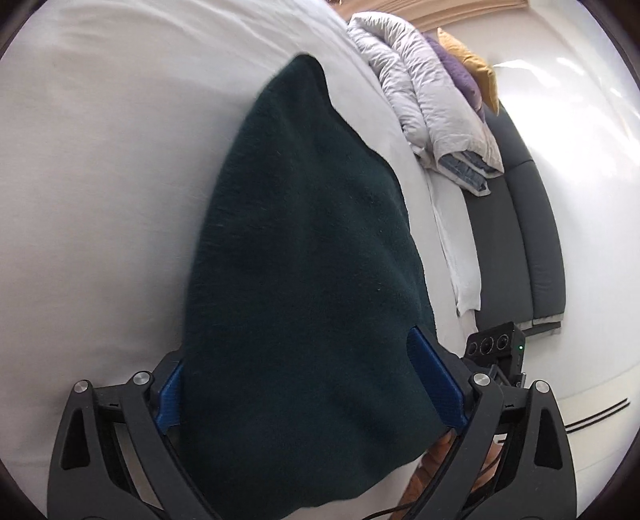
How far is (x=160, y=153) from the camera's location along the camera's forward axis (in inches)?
5.06

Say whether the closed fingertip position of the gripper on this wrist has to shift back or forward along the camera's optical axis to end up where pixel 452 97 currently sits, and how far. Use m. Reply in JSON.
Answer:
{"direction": "forward", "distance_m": 0.549}

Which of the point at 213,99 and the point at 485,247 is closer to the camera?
the point at 213,99

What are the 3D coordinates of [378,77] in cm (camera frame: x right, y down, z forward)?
(27.0, -79.4, 81.9)

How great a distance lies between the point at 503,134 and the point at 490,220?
24.78 inches

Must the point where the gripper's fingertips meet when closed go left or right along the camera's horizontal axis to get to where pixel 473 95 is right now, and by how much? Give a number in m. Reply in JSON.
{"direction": "right", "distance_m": 0.715}

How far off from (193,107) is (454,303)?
1043 mm

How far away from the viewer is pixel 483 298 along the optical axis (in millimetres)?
1199

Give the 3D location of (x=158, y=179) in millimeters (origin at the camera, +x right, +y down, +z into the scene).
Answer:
(-103, -51, 126)

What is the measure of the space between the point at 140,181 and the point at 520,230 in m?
1.715

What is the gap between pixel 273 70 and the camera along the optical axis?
0.252 m

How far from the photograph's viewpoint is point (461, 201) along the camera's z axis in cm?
109.5

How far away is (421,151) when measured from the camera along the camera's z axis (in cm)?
81.6

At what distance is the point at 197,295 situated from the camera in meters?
0.106

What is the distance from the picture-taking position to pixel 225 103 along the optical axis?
0.181m

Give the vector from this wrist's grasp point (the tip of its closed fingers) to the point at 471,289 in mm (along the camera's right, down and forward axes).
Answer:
(780, 129, 902)

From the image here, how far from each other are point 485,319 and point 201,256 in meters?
1.571

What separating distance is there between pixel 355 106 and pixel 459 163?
763mm

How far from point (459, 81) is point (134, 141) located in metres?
1.188

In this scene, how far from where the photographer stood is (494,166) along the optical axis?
40.07 inches

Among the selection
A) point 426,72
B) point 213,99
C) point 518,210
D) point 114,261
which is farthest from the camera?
point 518,210

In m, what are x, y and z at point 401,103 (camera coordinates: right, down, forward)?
(0.330, -0.602, 0.766)

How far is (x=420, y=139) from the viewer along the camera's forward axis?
78.3 cm

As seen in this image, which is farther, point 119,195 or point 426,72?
point 426,72

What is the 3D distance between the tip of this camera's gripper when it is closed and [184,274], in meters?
0.084

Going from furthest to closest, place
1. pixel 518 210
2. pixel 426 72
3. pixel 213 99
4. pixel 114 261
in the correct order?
pixel 518 210 → pixel 426 72 → pixel 213 99 → pixel 114 261

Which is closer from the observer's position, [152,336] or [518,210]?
[152,336]
